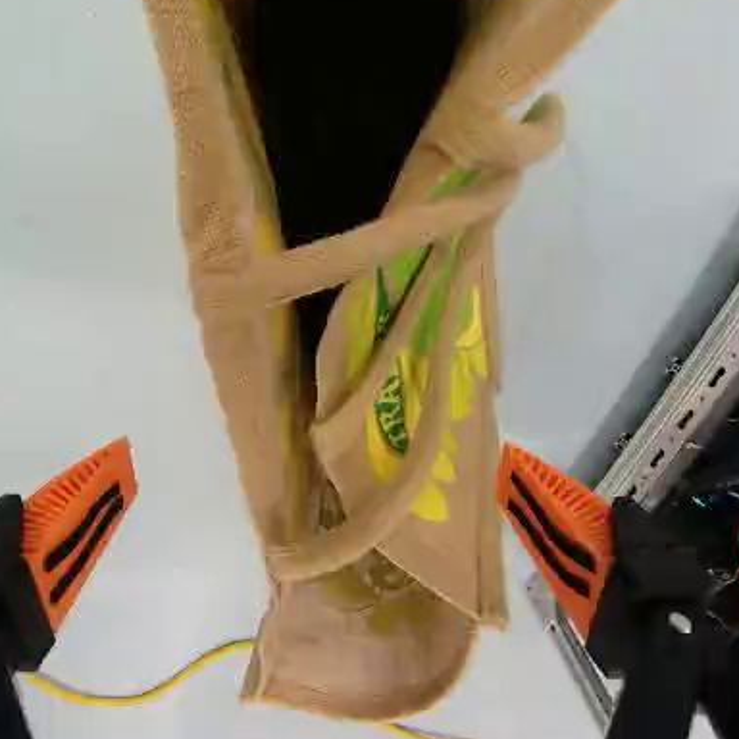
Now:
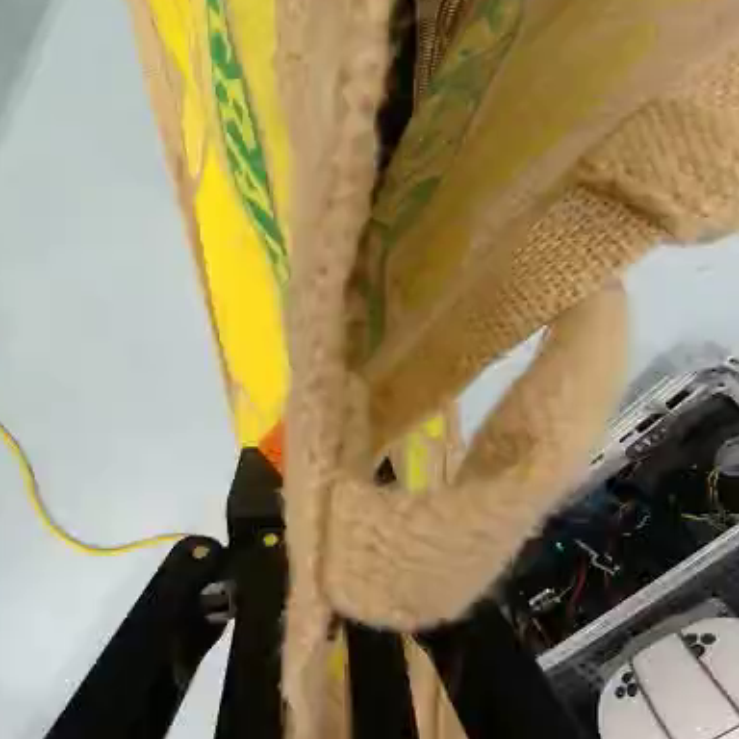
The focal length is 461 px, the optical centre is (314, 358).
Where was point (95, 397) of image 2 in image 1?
hidden
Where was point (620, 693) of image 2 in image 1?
out of view
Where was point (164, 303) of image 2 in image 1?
[55, 406]
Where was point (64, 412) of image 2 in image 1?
hidden
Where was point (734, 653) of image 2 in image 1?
out of view
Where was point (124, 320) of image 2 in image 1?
[17, 449]
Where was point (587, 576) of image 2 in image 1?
out of view
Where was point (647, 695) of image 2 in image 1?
out of view
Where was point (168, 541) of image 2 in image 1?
[212, 658]
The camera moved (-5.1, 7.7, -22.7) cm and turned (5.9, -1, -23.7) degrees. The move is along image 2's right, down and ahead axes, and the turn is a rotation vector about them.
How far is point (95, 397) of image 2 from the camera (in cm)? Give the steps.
In image 1: hidden, so can't triangulate
Estimated depth ≈ 82.3 cm
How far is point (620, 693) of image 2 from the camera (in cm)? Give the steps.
In image 1: out of view, so can't triangulate
Estimated depth ≈ 38.5 cm
